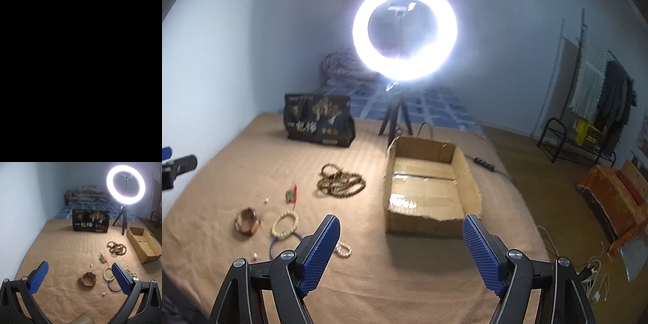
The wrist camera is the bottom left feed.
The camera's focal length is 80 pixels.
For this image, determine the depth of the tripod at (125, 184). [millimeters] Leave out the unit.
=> 305
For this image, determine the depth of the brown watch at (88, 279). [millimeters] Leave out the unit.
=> 272
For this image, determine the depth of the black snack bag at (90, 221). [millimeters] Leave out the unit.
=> 474
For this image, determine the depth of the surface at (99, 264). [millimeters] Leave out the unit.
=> 322
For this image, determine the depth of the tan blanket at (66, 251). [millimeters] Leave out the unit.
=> 380
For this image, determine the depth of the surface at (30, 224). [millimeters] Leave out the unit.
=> 410
